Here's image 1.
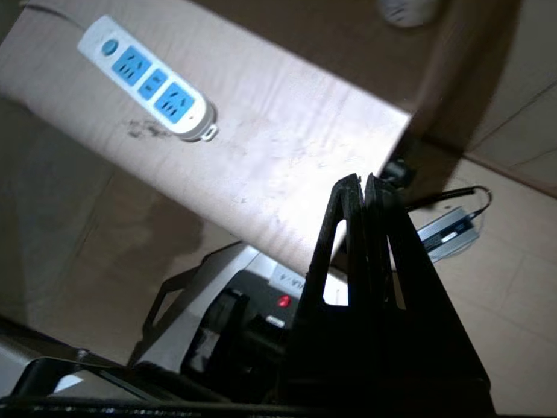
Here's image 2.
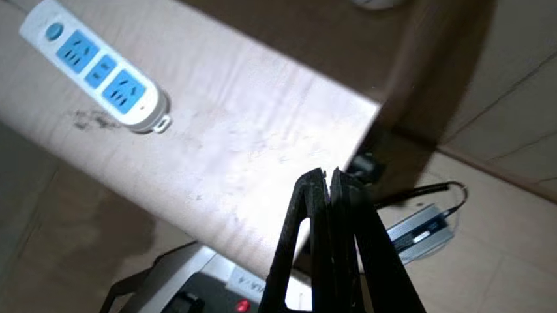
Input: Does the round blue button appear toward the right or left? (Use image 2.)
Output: Left
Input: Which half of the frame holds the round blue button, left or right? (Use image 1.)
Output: Left
